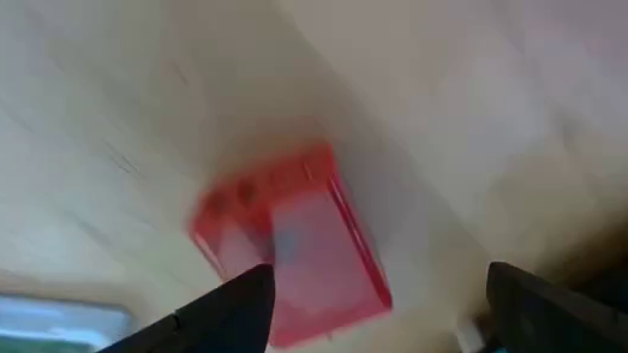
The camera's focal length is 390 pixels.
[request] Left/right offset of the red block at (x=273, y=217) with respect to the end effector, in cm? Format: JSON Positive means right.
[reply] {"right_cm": -3.2}
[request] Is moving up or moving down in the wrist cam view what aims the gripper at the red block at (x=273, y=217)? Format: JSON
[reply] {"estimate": "up"}
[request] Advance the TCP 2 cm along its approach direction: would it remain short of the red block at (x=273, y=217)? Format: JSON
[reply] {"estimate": false}
